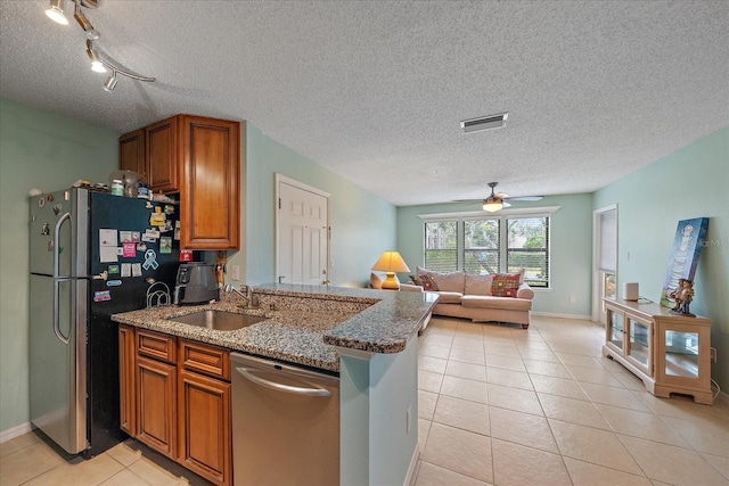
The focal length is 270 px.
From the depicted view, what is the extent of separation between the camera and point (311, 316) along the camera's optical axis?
1.83m

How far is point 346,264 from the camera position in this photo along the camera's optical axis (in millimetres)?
3975

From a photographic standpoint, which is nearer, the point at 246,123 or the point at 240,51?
the point at 240,51

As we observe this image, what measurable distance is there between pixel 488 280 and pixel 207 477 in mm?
4835

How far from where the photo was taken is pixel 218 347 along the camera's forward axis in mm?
1398

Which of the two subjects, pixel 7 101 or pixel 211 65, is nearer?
pixel 211 65

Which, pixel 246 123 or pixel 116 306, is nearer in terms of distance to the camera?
pixel 116 306

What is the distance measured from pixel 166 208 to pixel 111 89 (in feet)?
2.82

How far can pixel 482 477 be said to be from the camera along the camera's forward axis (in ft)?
5.10

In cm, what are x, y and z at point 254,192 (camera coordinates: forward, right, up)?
(231, -94, 43)

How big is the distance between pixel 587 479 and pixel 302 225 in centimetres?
284

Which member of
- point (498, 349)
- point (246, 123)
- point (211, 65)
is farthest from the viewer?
point (498, 349)

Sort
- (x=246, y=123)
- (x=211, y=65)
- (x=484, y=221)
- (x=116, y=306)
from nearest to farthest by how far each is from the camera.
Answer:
1. (x=211, y=65)
2. (x=116, y=306)
3. (x=246, y=123)
4. (x=484, y=221)

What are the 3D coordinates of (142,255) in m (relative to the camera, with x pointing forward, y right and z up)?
(1.94, -1.59, -0.09)

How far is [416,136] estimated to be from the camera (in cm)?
247

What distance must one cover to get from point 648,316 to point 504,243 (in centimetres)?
328

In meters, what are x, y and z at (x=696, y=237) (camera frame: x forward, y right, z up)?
(2.48, 3.04, 0.05)

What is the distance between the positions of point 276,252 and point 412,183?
251 centimetres

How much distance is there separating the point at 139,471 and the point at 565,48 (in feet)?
10.9

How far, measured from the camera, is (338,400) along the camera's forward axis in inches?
42.1

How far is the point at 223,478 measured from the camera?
138 centimetres

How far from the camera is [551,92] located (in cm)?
177

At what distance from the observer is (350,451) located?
1.03m
